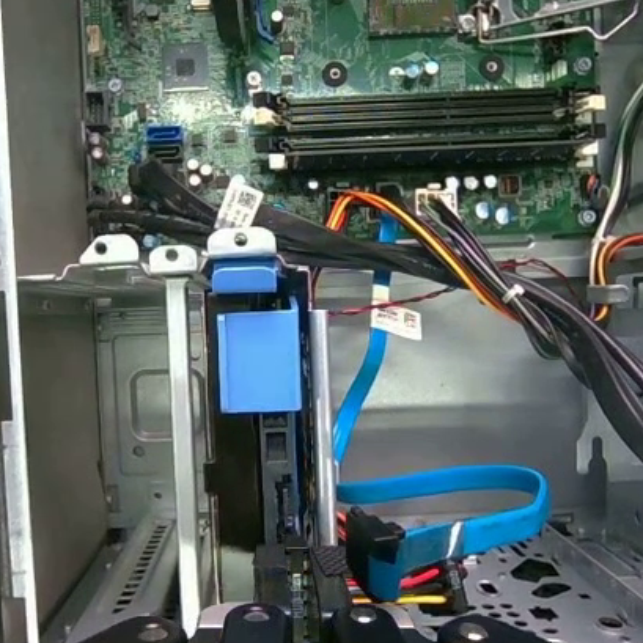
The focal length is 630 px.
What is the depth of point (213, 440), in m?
0.169
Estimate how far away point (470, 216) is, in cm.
30.1
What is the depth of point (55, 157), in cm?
24.7
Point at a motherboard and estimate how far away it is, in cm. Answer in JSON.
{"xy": [299, 74], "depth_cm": 30.0}
